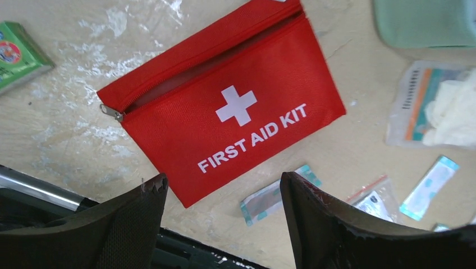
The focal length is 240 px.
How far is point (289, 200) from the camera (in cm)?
13.9
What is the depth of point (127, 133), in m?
0.215
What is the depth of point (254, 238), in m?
0.291
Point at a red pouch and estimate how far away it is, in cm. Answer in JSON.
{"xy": [233, 94], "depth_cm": 20.7}
